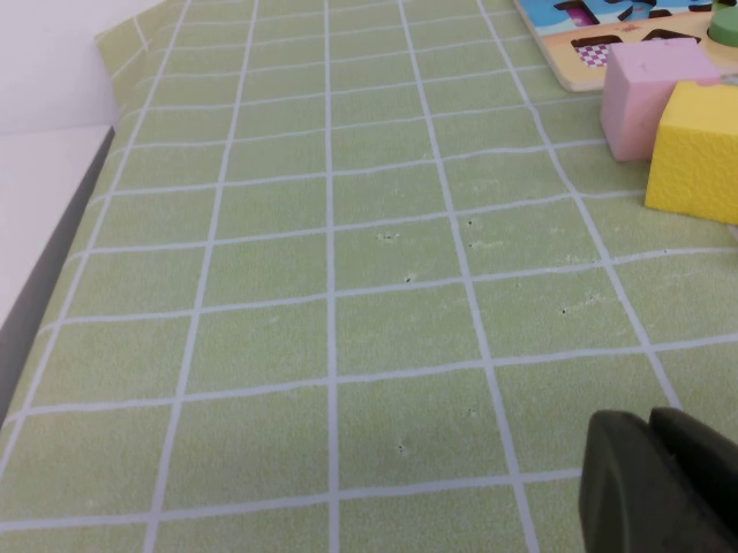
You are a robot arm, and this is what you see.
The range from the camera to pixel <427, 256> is 25 centimeters.
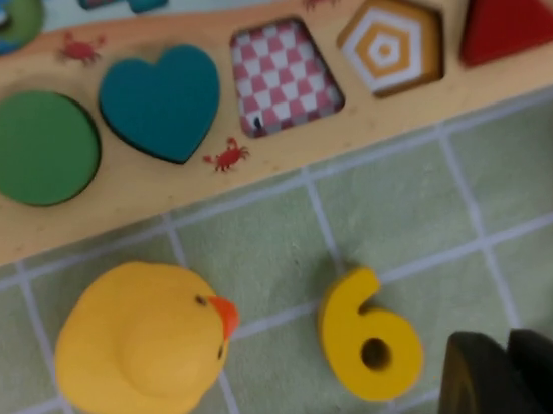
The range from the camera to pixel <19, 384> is 20 centimeters.
